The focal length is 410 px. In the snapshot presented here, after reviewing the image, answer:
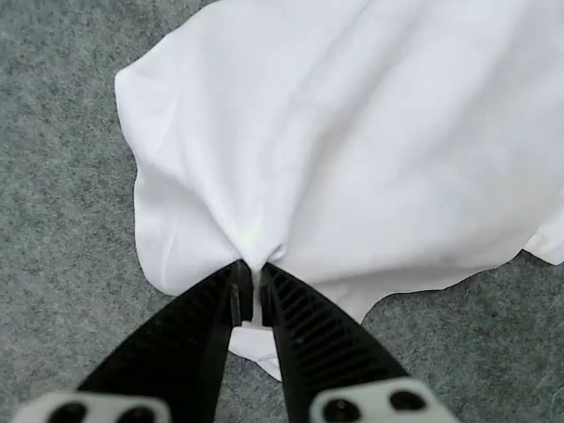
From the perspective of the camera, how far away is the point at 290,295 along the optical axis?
11.7cm

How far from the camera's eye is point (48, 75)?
8.81 inches

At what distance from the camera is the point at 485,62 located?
171mm

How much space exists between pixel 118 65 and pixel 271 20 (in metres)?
0.100

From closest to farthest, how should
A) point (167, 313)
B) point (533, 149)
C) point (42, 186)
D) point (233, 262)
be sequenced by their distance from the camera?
point (167, 313) → point (233, 262) → point (533, 149) → point (42, 186)

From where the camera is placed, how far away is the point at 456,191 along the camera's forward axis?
17.7 centimetres

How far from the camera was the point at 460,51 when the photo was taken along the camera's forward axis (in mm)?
168

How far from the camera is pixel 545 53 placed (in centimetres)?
18.1

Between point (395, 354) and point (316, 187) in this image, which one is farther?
point (395, 354)

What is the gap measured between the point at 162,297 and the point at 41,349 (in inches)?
3.19

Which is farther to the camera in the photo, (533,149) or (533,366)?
(533,366)

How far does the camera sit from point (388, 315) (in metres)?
0.253

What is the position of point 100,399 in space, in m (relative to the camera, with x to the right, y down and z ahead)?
(-0.033, 0.034, 0.075)

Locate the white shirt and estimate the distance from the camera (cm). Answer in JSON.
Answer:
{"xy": [372, 129], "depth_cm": 16.4}

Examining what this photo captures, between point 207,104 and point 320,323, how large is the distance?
0.317ft

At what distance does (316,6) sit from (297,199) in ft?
0.280

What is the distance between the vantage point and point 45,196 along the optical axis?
0.235 m

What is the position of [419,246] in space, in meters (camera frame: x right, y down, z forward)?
(0.057, 0.014, 0.173)
